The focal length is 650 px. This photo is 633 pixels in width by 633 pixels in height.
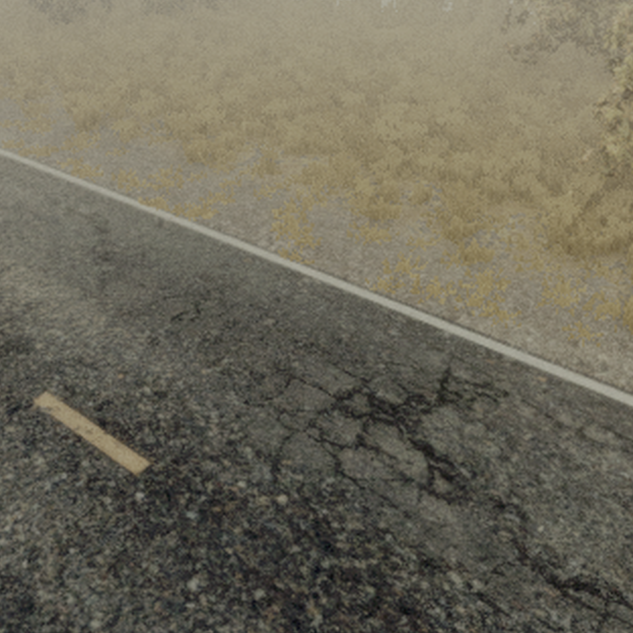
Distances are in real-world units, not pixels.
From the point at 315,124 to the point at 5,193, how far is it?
5.79m

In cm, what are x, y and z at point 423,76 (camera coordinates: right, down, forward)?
(247, -545, 1457)

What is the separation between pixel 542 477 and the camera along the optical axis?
5924 millimetres

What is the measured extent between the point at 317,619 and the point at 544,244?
6.44 metres

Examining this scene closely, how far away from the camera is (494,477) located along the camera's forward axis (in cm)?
597

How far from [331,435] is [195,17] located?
59.7 ft

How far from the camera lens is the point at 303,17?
20.1 metres

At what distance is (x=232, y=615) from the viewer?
17.0 ft

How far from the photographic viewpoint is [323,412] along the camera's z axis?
22.4ft

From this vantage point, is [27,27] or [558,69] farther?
[27,27]

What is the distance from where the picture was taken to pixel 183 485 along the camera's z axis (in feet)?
20.5

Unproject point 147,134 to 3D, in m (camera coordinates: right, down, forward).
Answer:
(-3.49, -3.81, 14.00)

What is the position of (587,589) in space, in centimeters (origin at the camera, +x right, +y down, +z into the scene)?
(217, 218, 501)

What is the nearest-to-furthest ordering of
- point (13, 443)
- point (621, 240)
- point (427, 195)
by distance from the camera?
point (13, 443), point (621, 240), point (427, 195)

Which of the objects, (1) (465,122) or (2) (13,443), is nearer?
(2) (13,443)

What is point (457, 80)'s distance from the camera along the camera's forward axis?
14836 mm

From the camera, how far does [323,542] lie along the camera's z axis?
18.4 feet

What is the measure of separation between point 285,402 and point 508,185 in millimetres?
5773

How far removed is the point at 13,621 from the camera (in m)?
5.38

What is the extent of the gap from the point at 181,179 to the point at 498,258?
597 cm

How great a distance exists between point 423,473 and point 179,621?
7.97ft

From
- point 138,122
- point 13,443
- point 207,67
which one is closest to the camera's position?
point 13,443

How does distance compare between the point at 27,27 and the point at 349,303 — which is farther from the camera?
the point at 27,27
